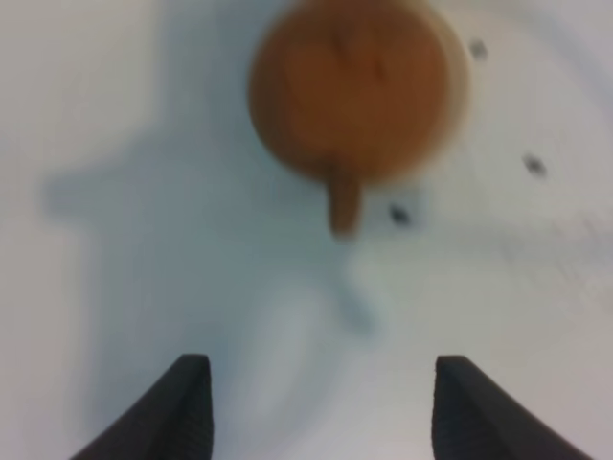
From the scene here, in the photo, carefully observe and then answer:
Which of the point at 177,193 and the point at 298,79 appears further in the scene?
the point at 177,193

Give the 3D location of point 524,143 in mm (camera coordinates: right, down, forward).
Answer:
(105, -45, 289)

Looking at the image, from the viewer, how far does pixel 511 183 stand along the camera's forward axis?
28.8 cm

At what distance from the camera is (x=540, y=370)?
11.12 inches

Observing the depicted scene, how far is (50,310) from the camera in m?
0.290

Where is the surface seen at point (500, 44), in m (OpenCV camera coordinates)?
(0.094, -0.094, 0.291)

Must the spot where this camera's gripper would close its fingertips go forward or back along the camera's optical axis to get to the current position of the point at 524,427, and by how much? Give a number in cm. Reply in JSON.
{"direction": "back", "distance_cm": 3.3}

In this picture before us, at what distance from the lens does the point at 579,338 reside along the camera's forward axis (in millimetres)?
283

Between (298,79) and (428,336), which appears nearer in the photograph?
(298,79)

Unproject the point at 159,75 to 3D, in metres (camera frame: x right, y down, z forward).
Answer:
(-0.077, -0.080, 0.296)

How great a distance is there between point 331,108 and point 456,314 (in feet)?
0.402

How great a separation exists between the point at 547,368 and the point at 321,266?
0.391 feet

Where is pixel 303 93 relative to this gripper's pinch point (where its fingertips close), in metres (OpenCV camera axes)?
(-0.007, -0.085, 0.105)

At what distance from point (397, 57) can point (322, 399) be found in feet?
0.535

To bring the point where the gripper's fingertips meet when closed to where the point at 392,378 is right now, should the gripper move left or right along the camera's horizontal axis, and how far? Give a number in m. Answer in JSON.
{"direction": "right", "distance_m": 0.036}

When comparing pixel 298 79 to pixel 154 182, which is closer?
pixel 298 79

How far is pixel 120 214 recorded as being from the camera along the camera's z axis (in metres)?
0.293

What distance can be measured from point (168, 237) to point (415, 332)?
0.131 metres

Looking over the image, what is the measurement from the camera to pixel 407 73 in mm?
226

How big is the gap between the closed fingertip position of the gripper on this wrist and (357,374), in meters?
0.167

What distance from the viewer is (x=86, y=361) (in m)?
0.288

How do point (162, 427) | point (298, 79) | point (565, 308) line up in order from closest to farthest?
point (162, 427), point (298, 79), point (565, 308)

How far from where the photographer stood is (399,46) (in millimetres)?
221

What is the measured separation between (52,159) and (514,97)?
0.764ft

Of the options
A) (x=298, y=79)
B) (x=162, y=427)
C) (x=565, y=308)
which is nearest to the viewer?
(x=162, y=427)

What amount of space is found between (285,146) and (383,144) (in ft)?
0.159

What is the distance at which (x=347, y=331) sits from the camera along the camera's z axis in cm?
28.6
